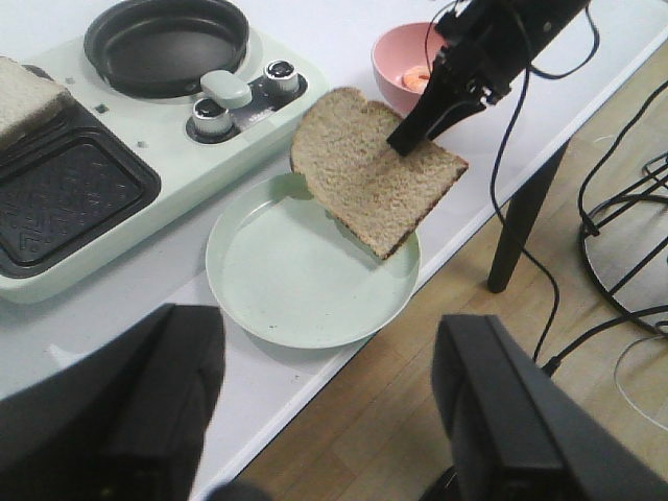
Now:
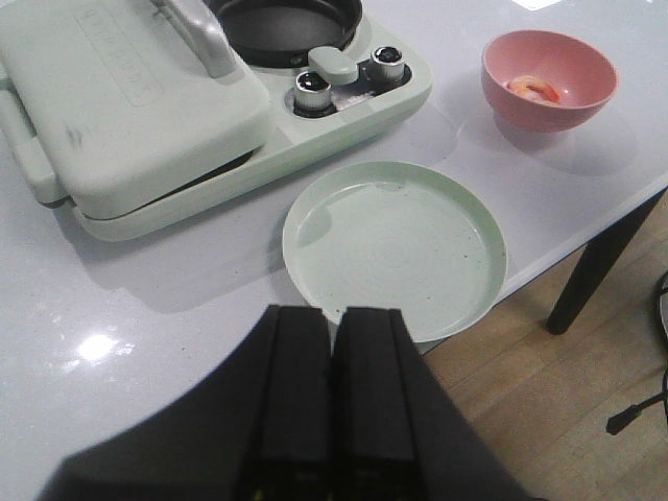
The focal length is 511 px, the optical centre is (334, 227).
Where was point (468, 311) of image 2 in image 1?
[392, 303]
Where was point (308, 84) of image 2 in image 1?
[205, 111]
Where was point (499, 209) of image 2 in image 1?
hidden
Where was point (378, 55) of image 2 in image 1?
[271, 71]
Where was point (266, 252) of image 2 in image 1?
[192, 281]
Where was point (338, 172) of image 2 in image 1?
[252, 191]
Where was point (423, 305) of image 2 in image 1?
[350, 305]
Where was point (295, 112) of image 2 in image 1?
[198, 139]
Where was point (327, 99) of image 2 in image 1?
[228, 122]
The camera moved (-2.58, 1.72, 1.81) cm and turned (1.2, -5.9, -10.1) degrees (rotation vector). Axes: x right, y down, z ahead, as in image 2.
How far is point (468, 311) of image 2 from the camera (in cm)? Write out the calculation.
In image 1: (392, 303)
Lens distortion: small
With the camera's turn undone = (392, 303) rotated by (-1.2, 5.9, 10.1) degrees = (431, 329)
Parallax in x = 431 - 468 = -37 px
Pixels from centre = 431 - 334 = 97 px
Depth = (focal length · move right - pixels from centre · move ahead) / parallax = (511 · (-2.58) - 97 · 1.81) / (-37) = (-1318.38 - 175.57) / (-37) = -1493.95 / (-37) = 40.4 cm
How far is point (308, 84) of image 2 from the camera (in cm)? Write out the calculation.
In image 1: (205, 111)
Lens distortion: small
With the camera's turn undone = (205, 111) rotated by (-1.2, 5.9, 10.1) degrees = (281, 108)
Parallax in x = 281 - 308 = -27 px
Pixels from centre = 281 - 334 = -53 px
Depth = (focal length · move right - pixels from centre · move ahead) / parallax = (511 · (-2.58) - (-53) · 1.81) / (-27) = (-1318.38 - (-95.93)) / (-27) = -1222.45 / (-27) = 45.3 cm
